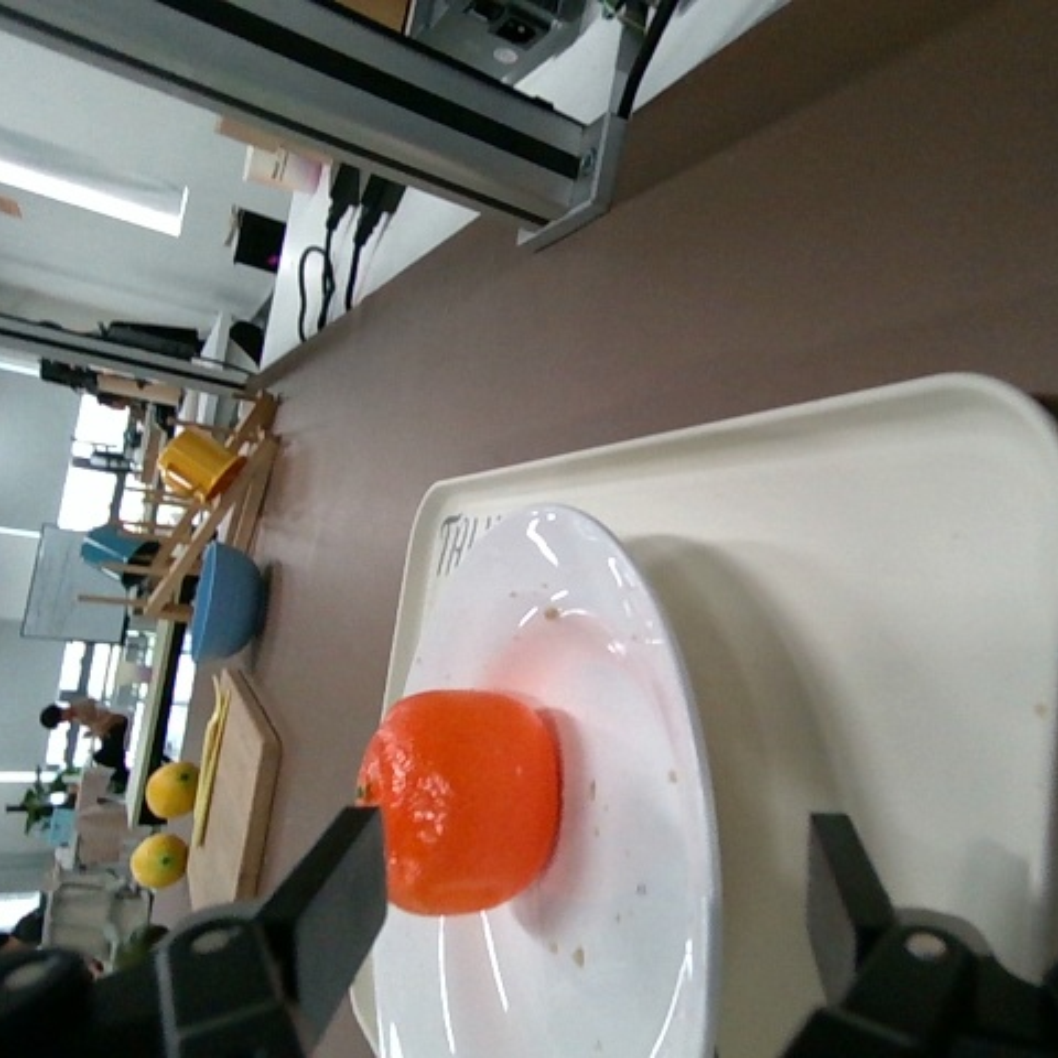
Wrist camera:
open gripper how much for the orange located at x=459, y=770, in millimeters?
Width-wise, the orange located at x=459, y=770 comes in at 64 mm.
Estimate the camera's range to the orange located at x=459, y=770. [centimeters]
The range from the camera to the orange located at x=459, y=770 is 26.6 cm.
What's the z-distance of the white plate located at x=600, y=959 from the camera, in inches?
Along the camera's viewing axis, the white plate located at x=600, y=959 is 9.9 in out.
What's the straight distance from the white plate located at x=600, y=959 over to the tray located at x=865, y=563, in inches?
The estimated distance from the tray located at x=865, y=563 to the white plate located at x=600, y=959 is 5.7 in.
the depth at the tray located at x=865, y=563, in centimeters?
The distance between the lens and the tray located at x=865, y=563 is 19.9 cm.
